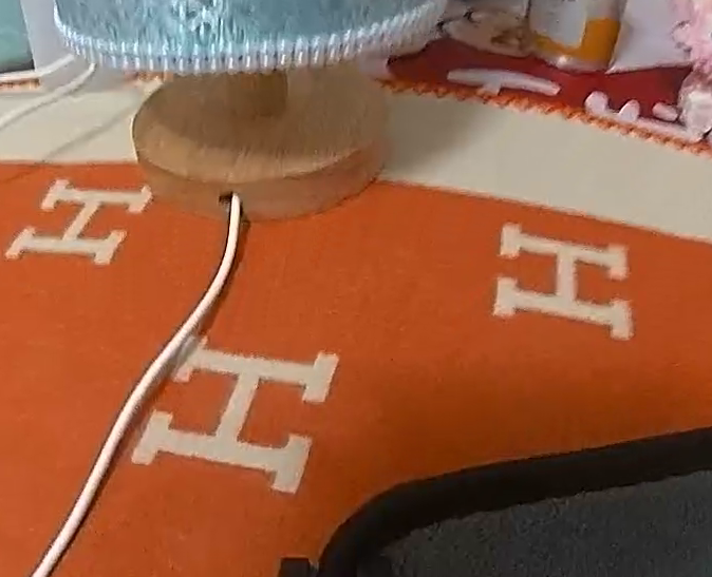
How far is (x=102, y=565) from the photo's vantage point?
140 mm

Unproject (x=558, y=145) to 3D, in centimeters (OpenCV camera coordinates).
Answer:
(8.6, -6.4, 26.8)

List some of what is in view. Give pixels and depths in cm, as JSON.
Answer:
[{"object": "orange table cloth", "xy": [8, 385], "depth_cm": 17.7}]

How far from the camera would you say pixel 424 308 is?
0.656ft

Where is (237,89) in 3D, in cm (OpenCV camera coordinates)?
(-4.3, -7.6, 23.5)

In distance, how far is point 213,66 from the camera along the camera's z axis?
0.169 meters

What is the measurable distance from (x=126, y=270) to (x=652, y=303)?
17.8 cm

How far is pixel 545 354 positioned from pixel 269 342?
3.23 inches

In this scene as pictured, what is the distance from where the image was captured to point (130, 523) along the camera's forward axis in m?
0.148

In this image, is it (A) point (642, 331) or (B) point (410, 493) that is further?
(A) point (642, 331)

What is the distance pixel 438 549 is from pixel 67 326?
5.26 inches

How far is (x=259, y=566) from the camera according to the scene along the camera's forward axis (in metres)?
0.142

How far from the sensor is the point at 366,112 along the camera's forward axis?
9.68 inches

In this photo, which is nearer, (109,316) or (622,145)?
(109,316)

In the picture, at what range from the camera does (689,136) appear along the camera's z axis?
288 millimetres

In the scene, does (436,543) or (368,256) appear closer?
(436,543)

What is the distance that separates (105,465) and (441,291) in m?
0.113

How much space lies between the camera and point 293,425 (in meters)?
0.170
